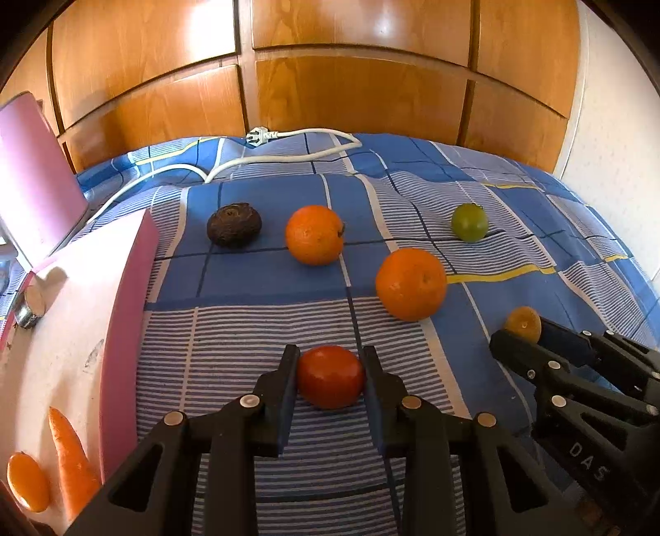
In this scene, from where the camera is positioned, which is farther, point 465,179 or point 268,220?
point 465,179

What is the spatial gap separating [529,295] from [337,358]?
15.8 cm

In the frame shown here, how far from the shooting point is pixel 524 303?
0.14 metres

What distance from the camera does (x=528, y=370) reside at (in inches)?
3.50

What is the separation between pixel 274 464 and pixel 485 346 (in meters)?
0.13

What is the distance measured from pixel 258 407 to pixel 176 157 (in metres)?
0.40

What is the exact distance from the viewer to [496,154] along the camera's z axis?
0.41 metres

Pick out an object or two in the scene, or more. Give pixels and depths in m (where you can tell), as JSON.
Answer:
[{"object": "small round red fruit", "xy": [330, 382], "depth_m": 0.098}, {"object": "pink-walled white tray", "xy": [124, 313], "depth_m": 0.105}, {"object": "long orange carrot", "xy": [70, 462]}]

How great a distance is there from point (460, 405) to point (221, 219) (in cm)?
19.1

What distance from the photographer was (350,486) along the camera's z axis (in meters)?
0.08

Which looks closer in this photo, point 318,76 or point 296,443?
point 296,443

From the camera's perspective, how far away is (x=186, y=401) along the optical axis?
100 mm

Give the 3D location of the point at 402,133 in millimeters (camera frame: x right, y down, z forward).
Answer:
(132, -271, 374)

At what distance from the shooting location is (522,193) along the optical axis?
265 millimetres

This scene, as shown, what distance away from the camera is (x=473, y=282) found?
0.16 meters

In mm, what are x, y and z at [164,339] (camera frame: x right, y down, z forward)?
(-95, 30, 124)

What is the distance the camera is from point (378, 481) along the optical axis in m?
0.08

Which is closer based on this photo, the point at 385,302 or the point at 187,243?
the point at 385,302
